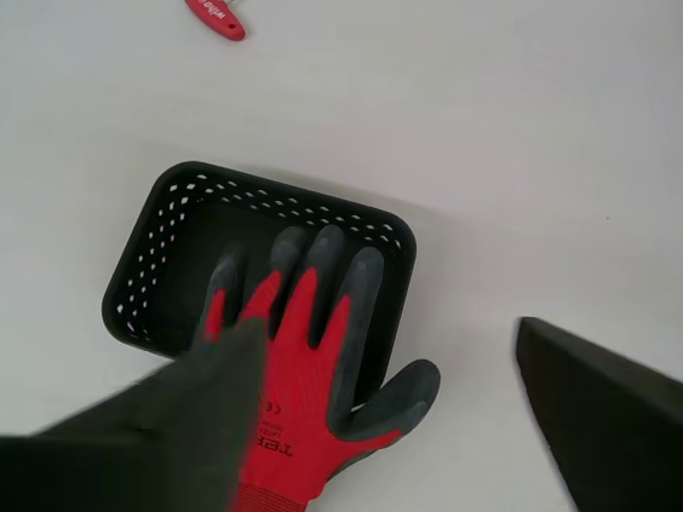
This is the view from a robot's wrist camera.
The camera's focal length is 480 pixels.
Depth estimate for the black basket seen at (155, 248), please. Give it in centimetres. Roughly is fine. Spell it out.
thirty-four centimetres

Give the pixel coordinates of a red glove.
(300, 364)

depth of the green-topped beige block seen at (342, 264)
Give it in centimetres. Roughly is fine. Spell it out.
not in this picture

